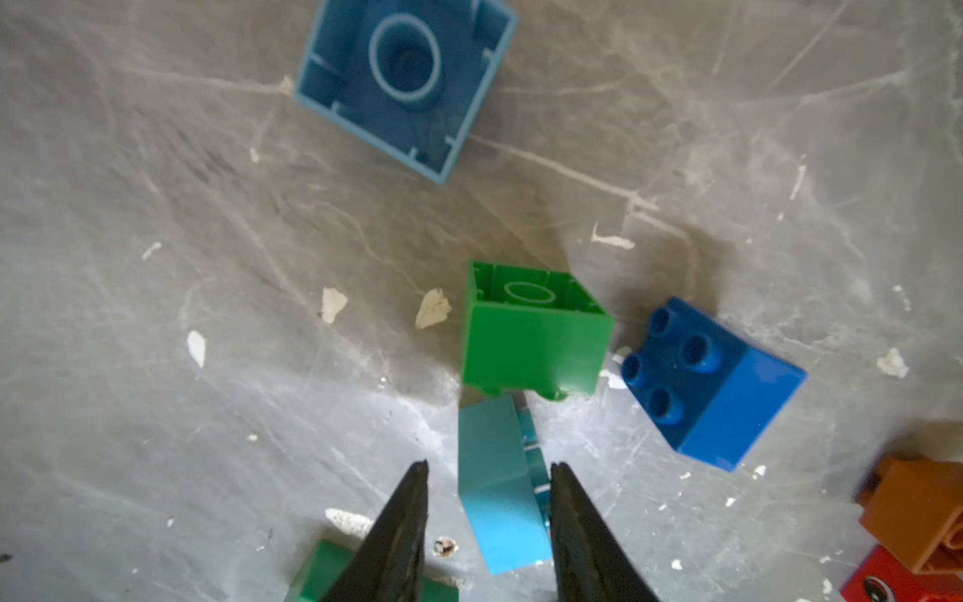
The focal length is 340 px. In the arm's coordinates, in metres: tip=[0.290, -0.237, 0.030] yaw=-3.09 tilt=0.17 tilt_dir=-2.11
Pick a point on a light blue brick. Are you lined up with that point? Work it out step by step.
Light blue brick: at (500, 490)
Spot straight below the gripper: (484, 482)
Offset right in the picture ~ 0.003 m
Offset up in the picture ~ 0.006 m, after correcting for the viewing angle (in raw pixels, the point is below the landing spot)
Picture right, in the arm's axes = (cos(yaw), sin(yaw)) = (cos(-3.09), sin(-3.09)) = (-0.999, -0.052)
Picture up, in the arm's axes = (-sin(yaw), cos(yaw)) = (0.052, -0.999)
Move = offset right * picture right + offset up * picture up = 0.003 * (-0.999, -0.052) + 0.006 * (0.052, -0.999) = (-0.003, -0.006) m
Target = tip + move = (0.290, -0.237) + (-0.003, -0.006) = (0.287, -0.243) m
Distance to move = sqrt((-0.003)**2 + (-0.006)**2) = 0.007 m
Lined up (within 0.02 m)? 0.007 < 0.02, so yes
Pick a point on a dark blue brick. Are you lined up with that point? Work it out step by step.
Dark blue brick: at (708, 380)
Spot straight below the gripper: (484, 482)
Offset right in the picture ~ 0.056 m
Offset up in the picture ~ 0.032 m
Picture right, in the arm's axes = (cos(yaw), sin(yaw)) = (cos(-3.09), sin(-3.09)) = (-0.999, -0.052)
Picture up, in the arm's axes = (-sin(yaw), cos(yaw)) = (0.052, -0.999)
Move = offset right * picture right + offset up * picture up = 0.056 * (-0.999, -0.052) + 0.032 * (0.052, -0.999) = (-0.054, -0.035) m
Target = tip + move = (0.290, -0.237) + (-0.054, -0.035) = (0.236, -0.272) m
Distance to move = sqrt((-0.054)**2 + (-0.035)**2) = 0.064 m
Lined up (within 0.02 m)? 0.064 >= 0.02, so no
